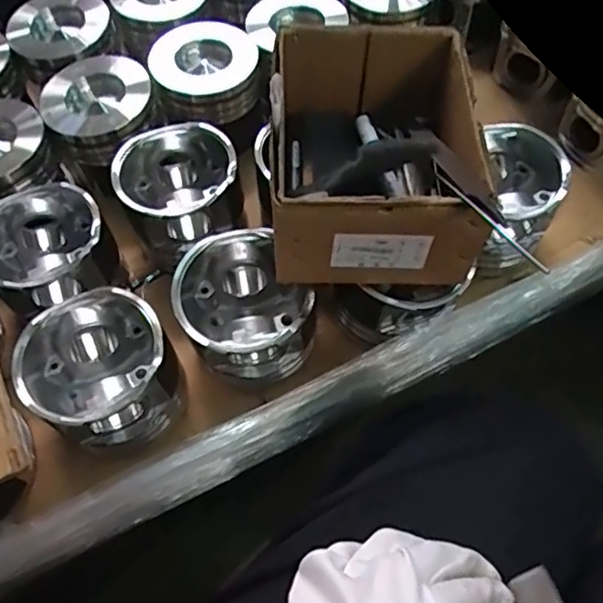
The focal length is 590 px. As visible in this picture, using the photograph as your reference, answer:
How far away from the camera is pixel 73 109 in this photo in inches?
23.25

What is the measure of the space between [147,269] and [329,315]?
198mm

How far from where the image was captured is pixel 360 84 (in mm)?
517

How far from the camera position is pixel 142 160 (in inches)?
22.25

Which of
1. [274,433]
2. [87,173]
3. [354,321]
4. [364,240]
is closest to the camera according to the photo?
[364,240]

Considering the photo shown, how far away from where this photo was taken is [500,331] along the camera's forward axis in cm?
54.3

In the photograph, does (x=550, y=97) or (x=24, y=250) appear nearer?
(x=24, y=250)

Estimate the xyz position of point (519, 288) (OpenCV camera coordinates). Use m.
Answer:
(0.192, -0.012, 0.521)

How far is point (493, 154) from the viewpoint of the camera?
1.862 feet

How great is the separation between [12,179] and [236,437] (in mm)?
328

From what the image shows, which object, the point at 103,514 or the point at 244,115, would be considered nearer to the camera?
the point at 103,514

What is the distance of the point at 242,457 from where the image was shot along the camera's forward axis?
48.5cm

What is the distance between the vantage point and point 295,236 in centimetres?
41.3

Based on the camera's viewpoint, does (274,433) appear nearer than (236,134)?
Yes

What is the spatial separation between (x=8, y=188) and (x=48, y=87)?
0.394ft

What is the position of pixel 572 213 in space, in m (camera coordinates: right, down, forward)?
(0.283, -0.092, 0.619)

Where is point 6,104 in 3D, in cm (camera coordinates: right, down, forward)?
(-30.9, -20.6, 62.0)

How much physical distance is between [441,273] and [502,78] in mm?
371

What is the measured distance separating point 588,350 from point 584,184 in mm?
289

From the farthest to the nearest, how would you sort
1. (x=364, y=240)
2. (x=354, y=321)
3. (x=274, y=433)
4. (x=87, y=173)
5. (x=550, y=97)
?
(x=550, y=97)
(x=87, y=173)
(x=354, y=321)
(x=274, y=433)
(x=364, y=240)

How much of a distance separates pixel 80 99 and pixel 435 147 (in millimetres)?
394

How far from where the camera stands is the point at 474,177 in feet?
1.333

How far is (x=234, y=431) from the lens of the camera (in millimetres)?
463
